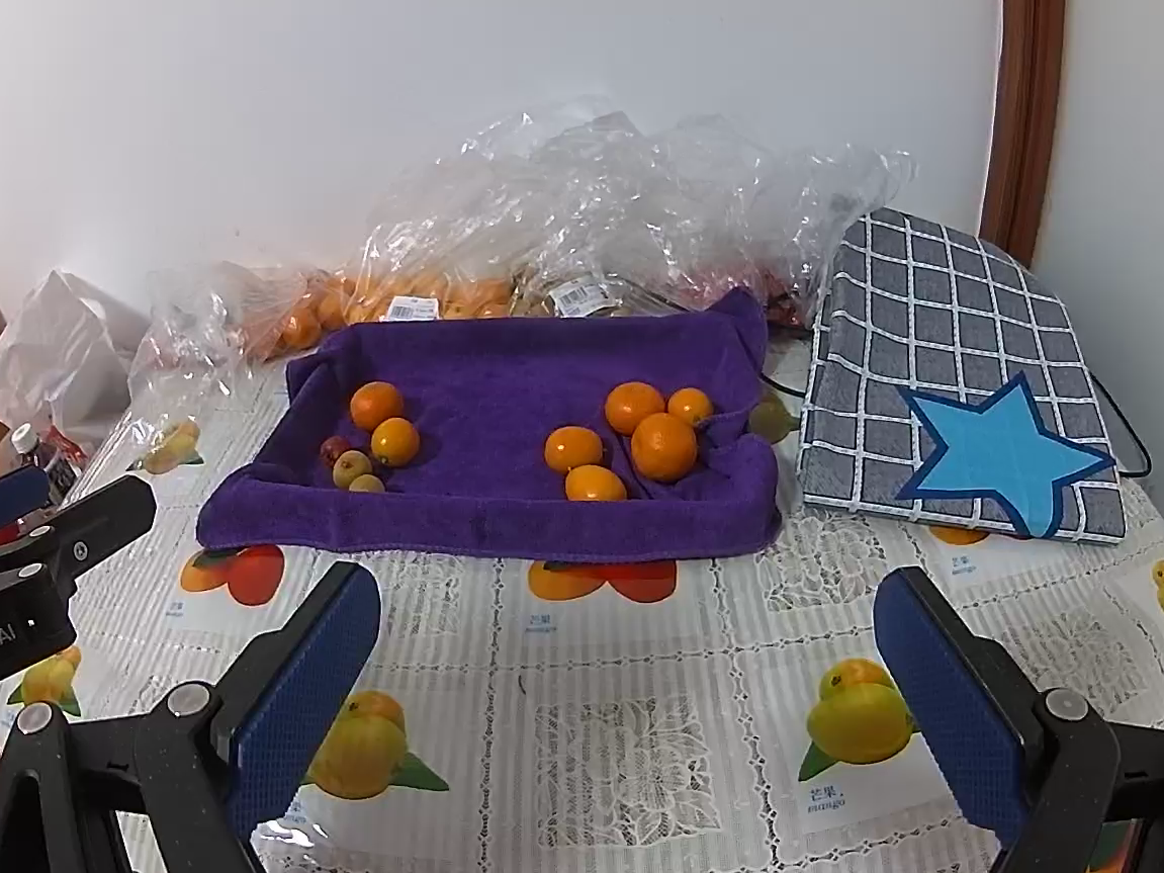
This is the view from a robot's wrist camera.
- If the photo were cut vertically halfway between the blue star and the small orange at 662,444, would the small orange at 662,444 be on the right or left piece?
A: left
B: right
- A
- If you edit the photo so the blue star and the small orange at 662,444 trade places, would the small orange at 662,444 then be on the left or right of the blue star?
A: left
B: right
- B
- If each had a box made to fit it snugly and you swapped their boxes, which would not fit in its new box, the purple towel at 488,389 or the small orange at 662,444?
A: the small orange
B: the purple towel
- B
